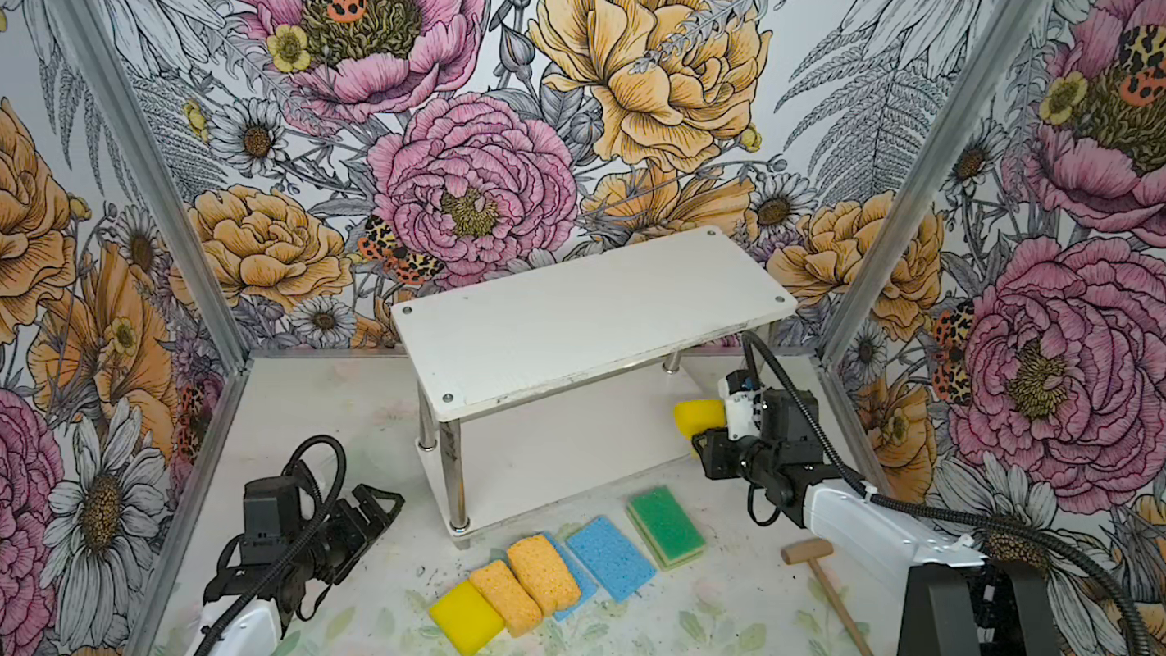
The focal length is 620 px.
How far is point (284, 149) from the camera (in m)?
0.971
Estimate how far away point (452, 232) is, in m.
1.080
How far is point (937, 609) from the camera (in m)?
0.460
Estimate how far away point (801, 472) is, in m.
0.674
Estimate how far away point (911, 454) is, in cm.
105.0
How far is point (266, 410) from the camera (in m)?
1.148
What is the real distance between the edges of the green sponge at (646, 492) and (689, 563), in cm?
12.4
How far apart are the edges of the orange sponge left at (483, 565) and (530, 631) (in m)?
0.114
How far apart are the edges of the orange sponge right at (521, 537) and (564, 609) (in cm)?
11.9
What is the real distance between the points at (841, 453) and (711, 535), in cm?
32.0
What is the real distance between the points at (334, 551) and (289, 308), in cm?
63.8
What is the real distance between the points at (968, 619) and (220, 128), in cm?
108.4
